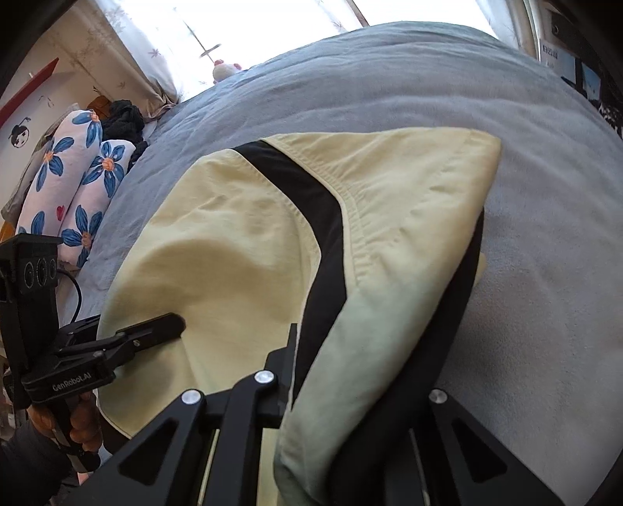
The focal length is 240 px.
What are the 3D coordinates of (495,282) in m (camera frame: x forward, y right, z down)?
(0.131, 0.129, 0.010)

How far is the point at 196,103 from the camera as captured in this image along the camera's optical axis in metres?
0.723

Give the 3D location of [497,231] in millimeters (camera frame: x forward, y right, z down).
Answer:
(144, 146, -29)

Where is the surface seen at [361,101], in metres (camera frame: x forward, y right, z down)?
(0.283, 0.072, -0.245)

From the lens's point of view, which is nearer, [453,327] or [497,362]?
[453,327]

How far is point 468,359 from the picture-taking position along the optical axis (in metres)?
0.120

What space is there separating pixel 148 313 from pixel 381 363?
163 mm

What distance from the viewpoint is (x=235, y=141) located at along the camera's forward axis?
36.2 cm

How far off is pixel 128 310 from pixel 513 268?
0.286 meters

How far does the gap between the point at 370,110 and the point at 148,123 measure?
1352 mm

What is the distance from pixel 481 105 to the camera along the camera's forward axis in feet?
0.658

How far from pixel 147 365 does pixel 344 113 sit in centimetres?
36.3

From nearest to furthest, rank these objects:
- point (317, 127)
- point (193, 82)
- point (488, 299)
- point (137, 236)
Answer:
point (488, 299)
point (317, 127)
point (137, 236)
point (193, 82)

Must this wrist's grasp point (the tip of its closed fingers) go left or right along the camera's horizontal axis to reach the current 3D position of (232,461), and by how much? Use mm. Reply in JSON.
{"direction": "left", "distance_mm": 20}

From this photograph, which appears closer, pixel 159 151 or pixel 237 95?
pixel 237 95

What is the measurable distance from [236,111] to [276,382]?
0.557 metres

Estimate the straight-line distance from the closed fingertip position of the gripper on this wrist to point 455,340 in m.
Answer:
0.093

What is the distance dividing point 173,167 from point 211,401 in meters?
0.569

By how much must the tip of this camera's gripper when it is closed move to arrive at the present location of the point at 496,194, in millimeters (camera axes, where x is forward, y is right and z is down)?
(26, 160, -101)

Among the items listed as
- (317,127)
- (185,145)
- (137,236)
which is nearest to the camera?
(317,127)

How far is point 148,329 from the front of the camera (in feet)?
0.402

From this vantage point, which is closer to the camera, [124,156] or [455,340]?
[455,340]

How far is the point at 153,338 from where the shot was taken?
12.1 cm

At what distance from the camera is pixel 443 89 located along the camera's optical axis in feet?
0.777

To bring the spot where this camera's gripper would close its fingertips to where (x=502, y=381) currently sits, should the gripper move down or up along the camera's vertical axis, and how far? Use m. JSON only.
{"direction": "down", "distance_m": 0.036}

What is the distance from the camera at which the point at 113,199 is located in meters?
0.674

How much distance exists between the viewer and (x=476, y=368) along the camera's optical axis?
4.54 inches
